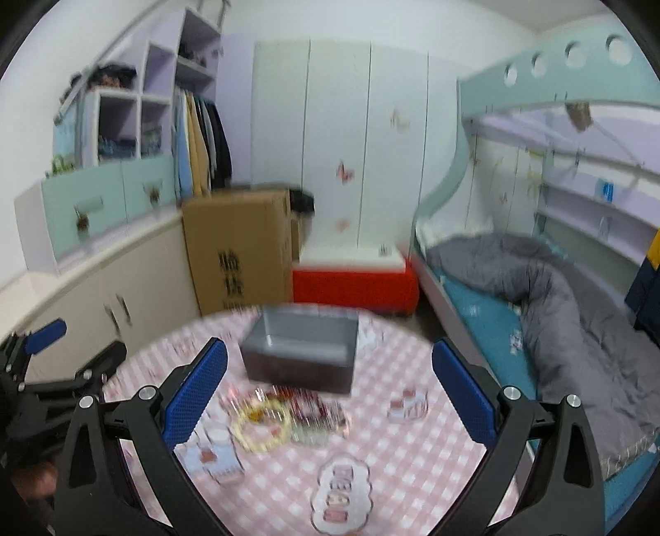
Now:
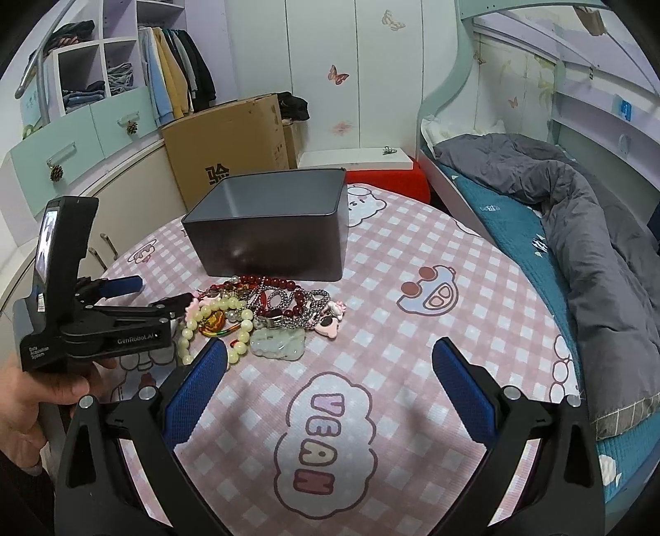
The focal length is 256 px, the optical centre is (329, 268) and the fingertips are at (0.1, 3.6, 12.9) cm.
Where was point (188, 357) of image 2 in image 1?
[243, 439]
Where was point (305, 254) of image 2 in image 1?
[325, 377]
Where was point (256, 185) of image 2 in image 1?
[289, 323]
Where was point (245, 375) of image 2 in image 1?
[288, 454]
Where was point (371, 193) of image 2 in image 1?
[372, 324]
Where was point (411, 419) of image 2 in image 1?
[393, 480]
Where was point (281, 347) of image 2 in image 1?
[313, 439]
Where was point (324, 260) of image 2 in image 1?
[338, 382]
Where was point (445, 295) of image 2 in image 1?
[419, 408]
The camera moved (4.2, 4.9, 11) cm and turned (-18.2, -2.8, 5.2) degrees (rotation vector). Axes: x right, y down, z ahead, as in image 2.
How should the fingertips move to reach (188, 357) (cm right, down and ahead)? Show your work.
Match in image 1: (243, 439)
Lens distortion: noticeable, but triangulation still works here
Without the rotation = (243, 439) rotated by (18.2, 2.8, -5.2) degrees = (278, 343)
Shift in x = 278 − 188 = 90 px
Pixels from centre = 278 − 329 = -51 px
Depth = (focal length × move right − pixels from centre × move ahead) ÷ shift = (256 × 4.2 − (-51) × 11) ÷ 90 = (1075.2 − (-561)) ÷ 90 = 1636.2 ÷ 90 = 18.2 cm
Right of the camera ≈ -11.9 cm
Down from the camera ≈ 7.4 cm
From the fingertips = (right, down, depth) − fingertips = (-11.9, 7.4, 18.2) − (0.1, 3.6, 12.9) = (-12.0, 3.8, 5.3) cm
If I closed now, would that point be between the fingertips? no
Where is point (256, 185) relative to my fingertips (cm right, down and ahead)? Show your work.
Match in image 1: (289, 323)
Lens distortion: too large to triangulate
Depth by eye ≈ 23.3 cm
Right of the camera ≈ -7.1 cm
Down from the camera ≈ -8.1 cm
From the fingertips = (right, down, depth) − fingertips = (-7.1, -8.1, 23.3) − (0.1, 3.6, 12.9) = (-7.2, -11.7, 10.4) cm
If I closed now, would that point be between the fingertips? no
